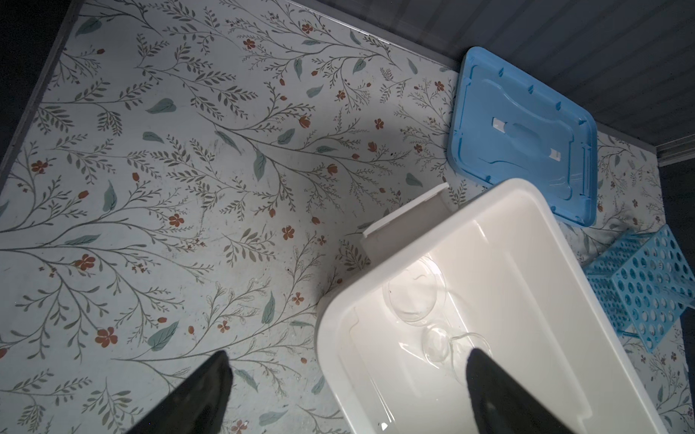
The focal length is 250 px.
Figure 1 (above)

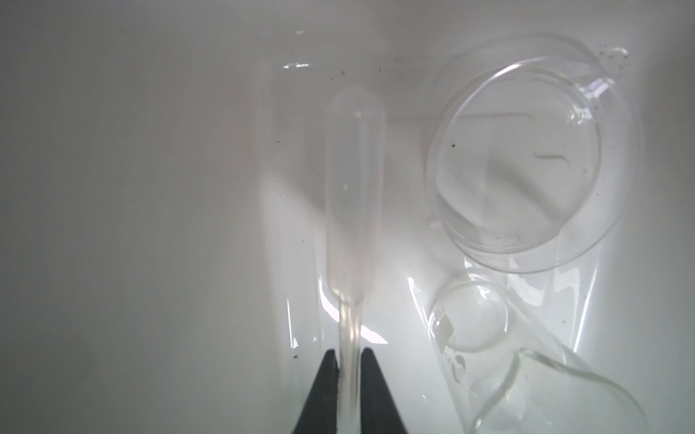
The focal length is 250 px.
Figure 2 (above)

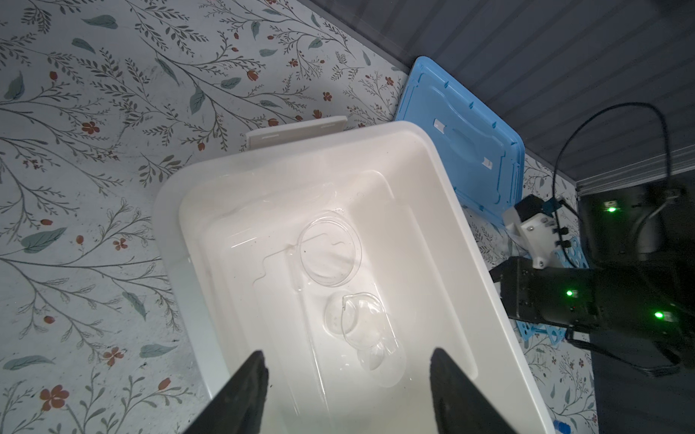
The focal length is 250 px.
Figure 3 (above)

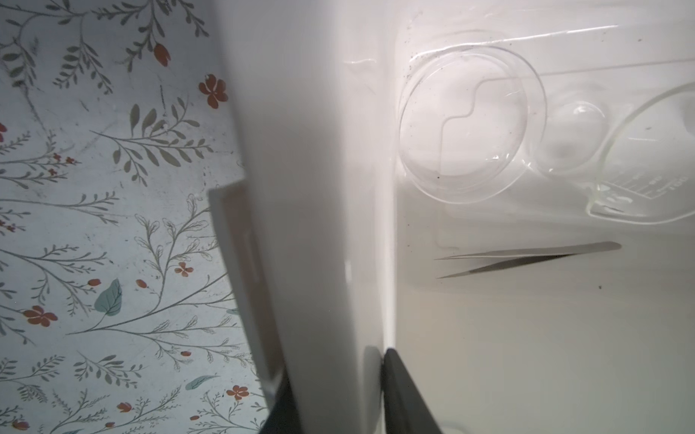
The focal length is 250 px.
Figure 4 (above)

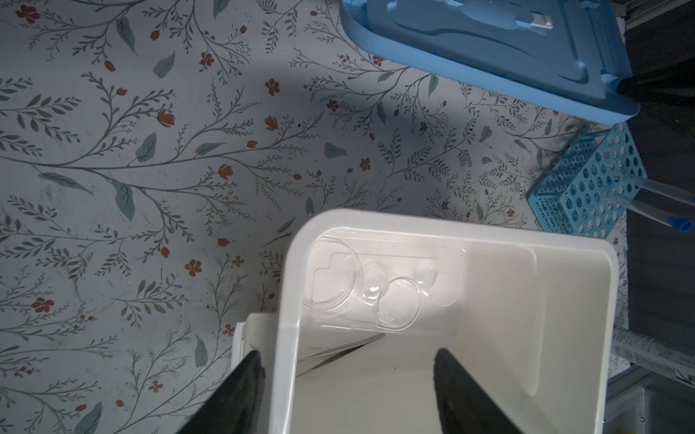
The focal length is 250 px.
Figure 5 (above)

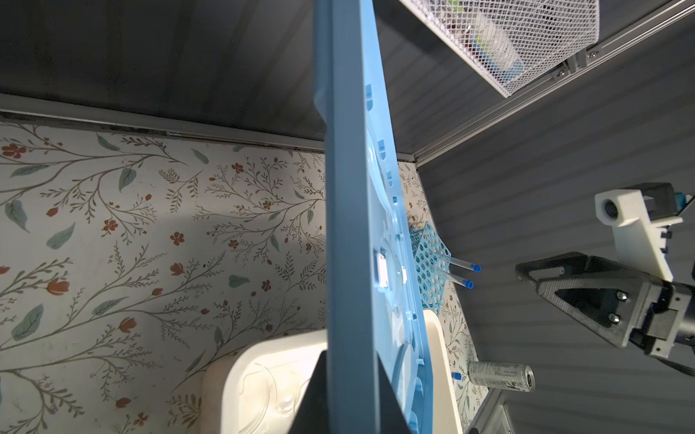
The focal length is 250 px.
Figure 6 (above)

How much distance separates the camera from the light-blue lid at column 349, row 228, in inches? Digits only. 2.6
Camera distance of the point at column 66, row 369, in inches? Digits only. 10.0
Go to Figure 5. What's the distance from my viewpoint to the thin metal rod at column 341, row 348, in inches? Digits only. 13.4
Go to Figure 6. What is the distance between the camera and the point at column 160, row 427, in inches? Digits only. 11.3
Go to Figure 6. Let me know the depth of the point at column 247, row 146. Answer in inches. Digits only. 18.3
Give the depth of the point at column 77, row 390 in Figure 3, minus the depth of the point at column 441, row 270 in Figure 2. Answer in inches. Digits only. 3.2
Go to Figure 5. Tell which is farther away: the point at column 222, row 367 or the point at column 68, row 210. point at column 222, row 367
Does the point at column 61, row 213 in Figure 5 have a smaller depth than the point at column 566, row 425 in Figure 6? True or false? true
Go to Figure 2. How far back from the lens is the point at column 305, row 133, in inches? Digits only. 5.3
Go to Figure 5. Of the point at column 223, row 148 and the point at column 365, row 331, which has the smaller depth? point at column 223, row 148
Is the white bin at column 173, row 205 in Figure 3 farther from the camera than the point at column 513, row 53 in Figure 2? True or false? true
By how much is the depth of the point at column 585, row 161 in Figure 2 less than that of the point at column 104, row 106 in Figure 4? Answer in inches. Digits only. 1.0
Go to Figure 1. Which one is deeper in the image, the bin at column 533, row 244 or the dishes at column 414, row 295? dishes
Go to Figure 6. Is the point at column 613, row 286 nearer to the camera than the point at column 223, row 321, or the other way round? point at column 613, row 286
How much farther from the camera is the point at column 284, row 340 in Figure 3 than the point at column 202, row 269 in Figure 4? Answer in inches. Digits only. 4.4
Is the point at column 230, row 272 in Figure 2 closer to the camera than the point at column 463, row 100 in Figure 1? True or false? true
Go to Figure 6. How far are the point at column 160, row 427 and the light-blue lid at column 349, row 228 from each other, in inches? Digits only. 14.9
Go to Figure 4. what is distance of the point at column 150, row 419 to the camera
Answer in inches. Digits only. 9.6
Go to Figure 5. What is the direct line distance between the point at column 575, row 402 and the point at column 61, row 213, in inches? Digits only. 21.5
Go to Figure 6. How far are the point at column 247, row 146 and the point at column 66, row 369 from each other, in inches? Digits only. 13.8
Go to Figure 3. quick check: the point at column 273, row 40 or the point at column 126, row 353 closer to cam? point at column 126, row 353
